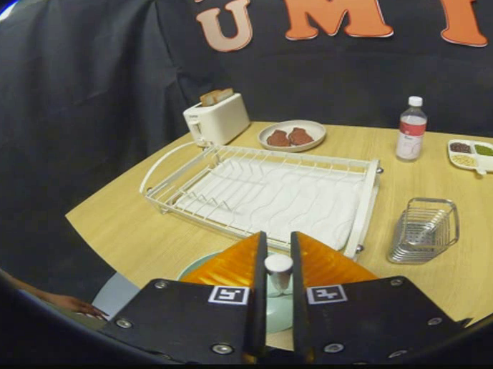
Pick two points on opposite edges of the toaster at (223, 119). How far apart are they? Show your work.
Physical size ~ 23.3 cm
Opposite edges: (189, 131), (246, 112)
Apparent size = sqrt((246 - 189)**2 + (131 - 112)**2) = 60 px
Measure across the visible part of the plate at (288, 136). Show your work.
Physical size ~ 22.5 cm
Opposite edges: (258, 136), (325, 136)
Apparent size = 325 - 258 = 67 px
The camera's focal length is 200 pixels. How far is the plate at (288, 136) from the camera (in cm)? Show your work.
Depth = focal length * physical size / apparent size = 200 * 22.5 / 67 = 67.2 cm
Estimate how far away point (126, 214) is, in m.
0.451
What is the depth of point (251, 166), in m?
0.553
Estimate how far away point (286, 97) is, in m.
0.749
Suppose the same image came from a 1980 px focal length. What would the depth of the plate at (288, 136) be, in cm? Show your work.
Depth = focal length * physical size / apparent size = 1980 * 22.5 / 67 = 664.9 cm
